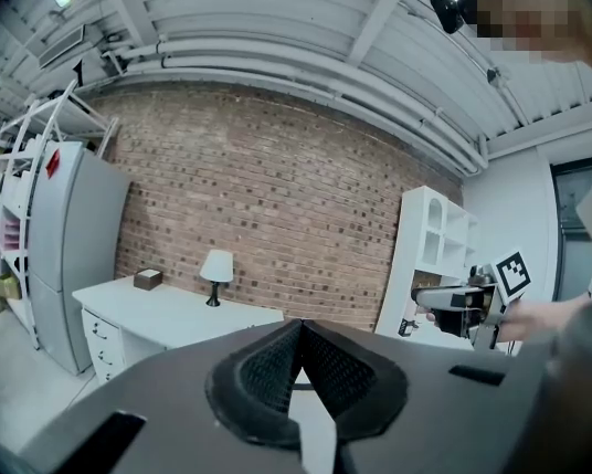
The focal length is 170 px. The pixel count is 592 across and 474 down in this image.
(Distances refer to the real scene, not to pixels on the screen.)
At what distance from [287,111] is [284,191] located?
0.74 metres

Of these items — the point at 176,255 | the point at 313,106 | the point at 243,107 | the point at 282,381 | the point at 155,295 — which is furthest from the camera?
the point at 313,106

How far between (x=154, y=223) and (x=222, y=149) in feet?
2.53

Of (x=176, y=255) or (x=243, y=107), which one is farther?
(x=243, y=107)

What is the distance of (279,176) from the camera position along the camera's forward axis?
1.21 metres

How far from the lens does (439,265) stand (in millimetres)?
1074

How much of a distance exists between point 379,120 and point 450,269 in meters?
1.56

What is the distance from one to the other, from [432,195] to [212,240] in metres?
1.72

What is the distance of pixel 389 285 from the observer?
1.25m

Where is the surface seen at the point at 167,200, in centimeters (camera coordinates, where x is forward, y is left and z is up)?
(107.5, 97.3, 27.5)

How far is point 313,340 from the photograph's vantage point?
93 mm

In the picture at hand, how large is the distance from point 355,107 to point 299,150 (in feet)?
2.13

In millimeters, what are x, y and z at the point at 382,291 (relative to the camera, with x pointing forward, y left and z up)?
(1337, -769, -484)

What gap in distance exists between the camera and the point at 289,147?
4.020 ft

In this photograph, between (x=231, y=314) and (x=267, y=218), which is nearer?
(x=231, y=314)

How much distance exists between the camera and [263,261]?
3.888 feet

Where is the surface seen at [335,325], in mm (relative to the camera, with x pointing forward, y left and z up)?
(99, -25, -58)

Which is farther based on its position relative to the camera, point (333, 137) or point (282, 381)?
point (333, 137)

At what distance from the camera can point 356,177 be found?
4.306ft

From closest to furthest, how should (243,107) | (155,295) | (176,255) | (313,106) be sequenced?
(155,295), (176,255), (243,107), (313,106)

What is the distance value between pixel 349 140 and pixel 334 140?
15.2 cm

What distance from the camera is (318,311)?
1.24 meters

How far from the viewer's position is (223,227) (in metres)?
1.14
